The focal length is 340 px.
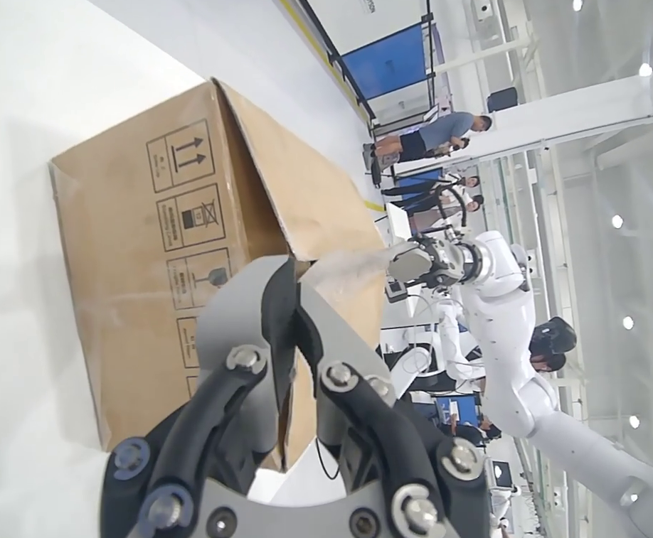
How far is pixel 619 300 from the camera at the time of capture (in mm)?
5071

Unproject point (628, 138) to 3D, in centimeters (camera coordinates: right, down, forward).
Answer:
(401.3, -173.3, 465.4)

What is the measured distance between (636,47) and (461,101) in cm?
217.1

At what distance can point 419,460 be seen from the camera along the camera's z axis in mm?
67

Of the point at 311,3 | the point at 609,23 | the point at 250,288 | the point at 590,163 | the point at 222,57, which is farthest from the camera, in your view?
the point at 590,163

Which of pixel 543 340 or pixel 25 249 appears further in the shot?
pixel 543 340

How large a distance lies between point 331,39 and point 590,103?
324.4 cm

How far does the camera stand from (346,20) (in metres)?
3.309

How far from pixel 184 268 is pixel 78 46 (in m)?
0.254

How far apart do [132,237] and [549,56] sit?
6.559 metres

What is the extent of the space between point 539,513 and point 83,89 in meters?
6.464

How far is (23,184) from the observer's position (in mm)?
223

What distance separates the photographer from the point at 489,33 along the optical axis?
517.6 cm

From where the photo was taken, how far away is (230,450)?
7.7cm

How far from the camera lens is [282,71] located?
2.508 m

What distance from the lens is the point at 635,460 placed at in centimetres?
55.5

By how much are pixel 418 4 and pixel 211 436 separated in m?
4.174

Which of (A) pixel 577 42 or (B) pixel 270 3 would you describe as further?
(A) pixel 577 42

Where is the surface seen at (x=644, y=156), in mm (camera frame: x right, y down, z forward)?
(4054, -1434, 4440)

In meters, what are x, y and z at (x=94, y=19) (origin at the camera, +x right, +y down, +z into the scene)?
(-0.221, -0.240, 0.302)

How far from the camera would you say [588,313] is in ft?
16.976

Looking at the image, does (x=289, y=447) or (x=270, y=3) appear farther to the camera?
(x=270, y=3)

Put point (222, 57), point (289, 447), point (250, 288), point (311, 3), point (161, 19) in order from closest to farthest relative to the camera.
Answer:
point (250, 288)
point (289, 447)
point (161, 19)
point (222, 57)
point (311, 3)
